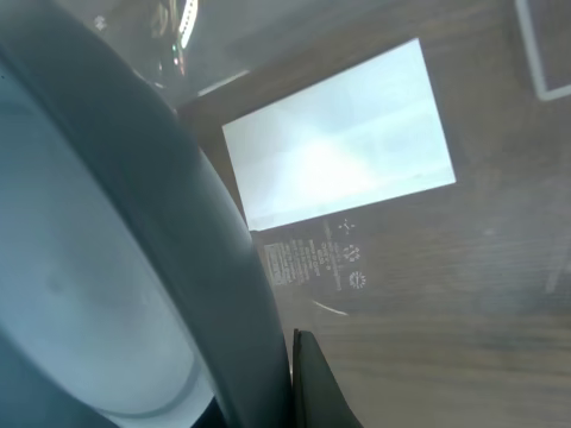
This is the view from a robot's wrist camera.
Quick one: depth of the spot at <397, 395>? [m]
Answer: Roughly 0.214 metres
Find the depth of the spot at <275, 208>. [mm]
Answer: Roughly 238 millimetres
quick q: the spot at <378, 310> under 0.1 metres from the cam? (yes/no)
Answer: No
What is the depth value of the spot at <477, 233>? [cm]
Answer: Roughly 18.5 centimetres
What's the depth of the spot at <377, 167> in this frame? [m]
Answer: Roughly 0.204 metres
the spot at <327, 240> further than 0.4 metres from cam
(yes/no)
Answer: No
